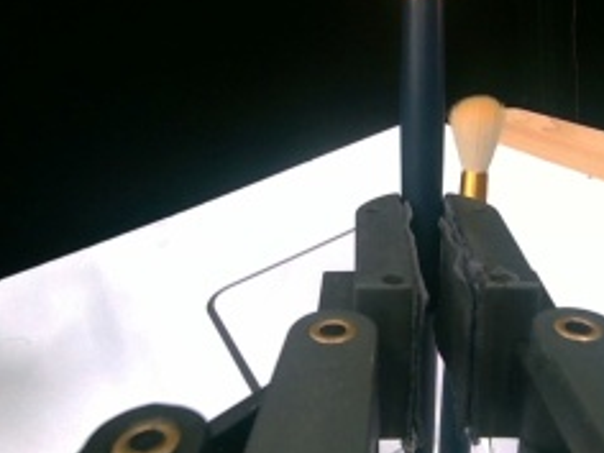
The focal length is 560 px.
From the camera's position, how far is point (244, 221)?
16.69 inches

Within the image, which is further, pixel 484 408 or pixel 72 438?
pixel 72 438

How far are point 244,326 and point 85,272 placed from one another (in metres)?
0.29

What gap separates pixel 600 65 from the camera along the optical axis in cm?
131.2

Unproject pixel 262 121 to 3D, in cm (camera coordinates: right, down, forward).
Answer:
(-7.6, -21.2, 113.7)

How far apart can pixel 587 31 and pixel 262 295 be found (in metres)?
1.40

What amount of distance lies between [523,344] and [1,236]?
1080 millimetres

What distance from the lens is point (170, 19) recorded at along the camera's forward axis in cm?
100.0

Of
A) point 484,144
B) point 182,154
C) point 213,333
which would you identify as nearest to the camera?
point 484,144

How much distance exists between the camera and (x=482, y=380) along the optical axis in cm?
7.5

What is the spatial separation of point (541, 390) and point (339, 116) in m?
1.18

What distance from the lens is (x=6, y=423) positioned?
0.968 feet

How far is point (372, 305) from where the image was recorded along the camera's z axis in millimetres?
70

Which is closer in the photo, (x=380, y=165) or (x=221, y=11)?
(x=380, y=165)

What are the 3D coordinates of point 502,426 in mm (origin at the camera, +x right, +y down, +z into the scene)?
(28, 28, 76)

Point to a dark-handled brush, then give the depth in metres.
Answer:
[423,93], 0.084 metres

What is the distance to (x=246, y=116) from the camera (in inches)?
44.10

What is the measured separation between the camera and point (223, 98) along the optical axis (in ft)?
3.57
